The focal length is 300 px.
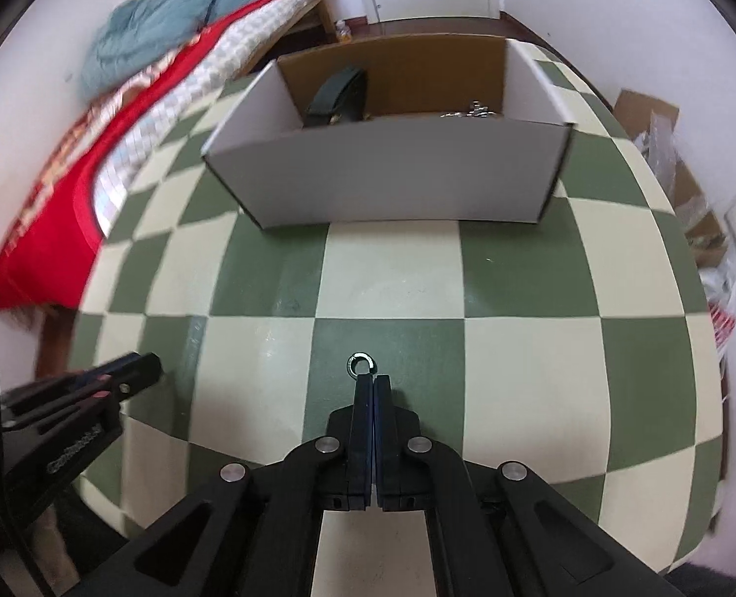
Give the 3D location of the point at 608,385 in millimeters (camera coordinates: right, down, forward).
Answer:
(122, 43, 113)

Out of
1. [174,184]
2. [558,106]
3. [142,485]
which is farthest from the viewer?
[174,184]

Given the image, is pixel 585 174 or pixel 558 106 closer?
pixel 558 106

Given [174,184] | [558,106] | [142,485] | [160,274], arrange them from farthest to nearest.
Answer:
[174,184], [160,274], [142,485], [558,106]

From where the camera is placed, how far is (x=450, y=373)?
0.136 meters

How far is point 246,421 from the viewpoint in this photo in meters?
0.146

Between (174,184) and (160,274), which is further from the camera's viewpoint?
(174,184)

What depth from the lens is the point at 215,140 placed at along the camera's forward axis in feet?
0.448

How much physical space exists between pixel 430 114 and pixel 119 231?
351mm

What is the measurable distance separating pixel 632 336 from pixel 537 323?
6.2 centimetres

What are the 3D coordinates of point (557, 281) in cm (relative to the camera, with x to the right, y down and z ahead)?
(10.1, -1.0, 14.0)

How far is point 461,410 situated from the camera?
0.419 feet

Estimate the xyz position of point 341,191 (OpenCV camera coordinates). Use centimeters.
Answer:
(-1.4, -5.7, 15.5)

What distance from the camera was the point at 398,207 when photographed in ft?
0.536

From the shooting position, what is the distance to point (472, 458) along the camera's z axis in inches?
4.62

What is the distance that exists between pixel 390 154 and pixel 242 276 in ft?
0.390

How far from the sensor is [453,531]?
1.66 inches

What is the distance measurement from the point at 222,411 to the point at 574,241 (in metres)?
0.227

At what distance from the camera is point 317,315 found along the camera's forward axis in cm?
16.2

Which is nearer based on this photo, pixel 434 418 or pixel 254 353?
pixel 434 418

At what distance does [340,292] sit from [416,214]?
0.062 meters

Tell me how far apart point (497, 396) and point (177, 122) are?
1.756 ft

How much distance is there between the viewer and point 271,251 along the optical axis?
0.186 meters
